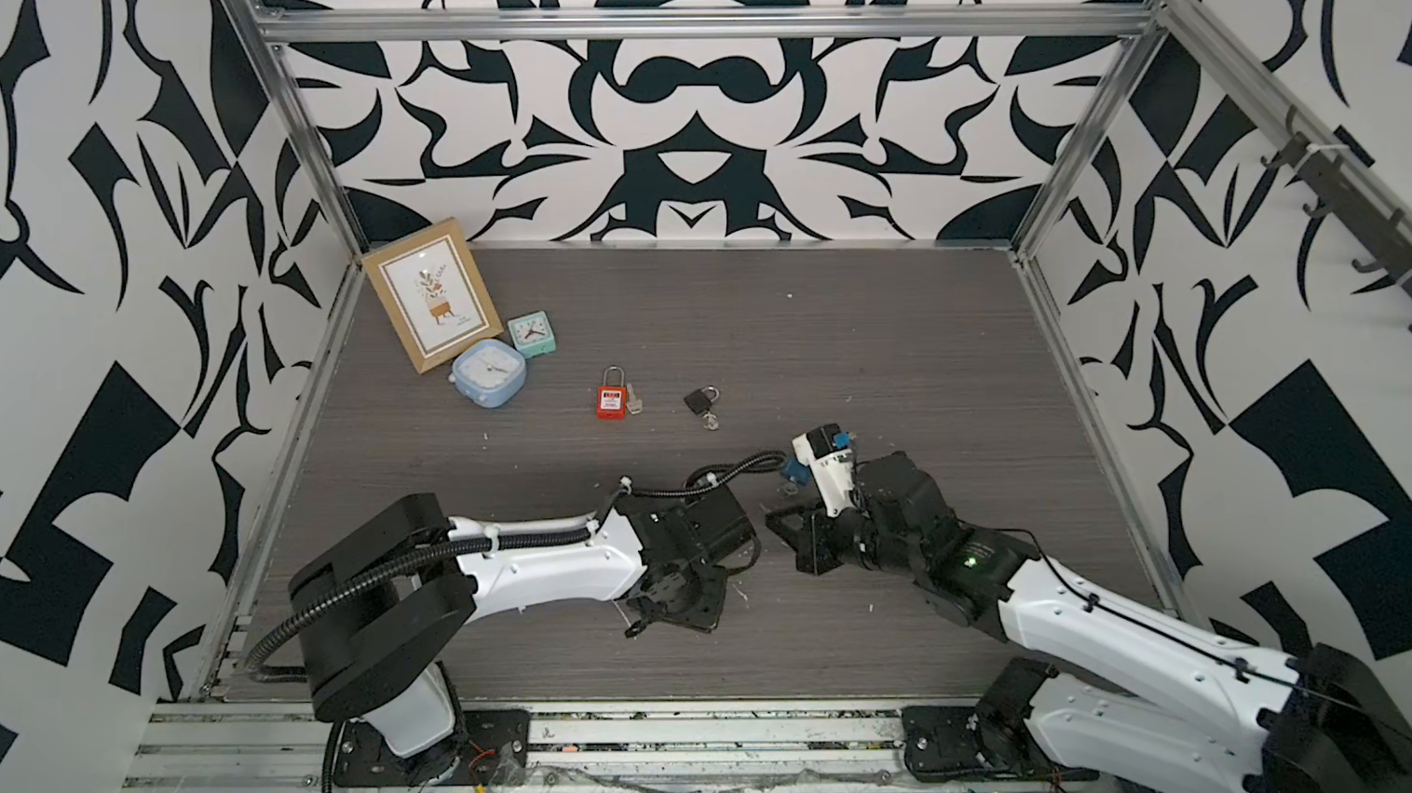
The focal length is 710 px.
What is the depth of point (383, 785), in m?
0.727
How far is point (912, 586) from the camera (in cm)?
87.3
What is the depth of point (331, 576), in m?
0.469
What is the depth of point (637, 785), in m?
0.740
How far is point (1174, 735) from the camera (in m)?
0.537
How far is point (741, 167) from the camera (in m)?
1.172
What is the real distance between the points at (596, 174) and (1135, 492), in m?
0.941
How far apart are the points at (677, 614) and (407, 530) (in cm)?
37.9
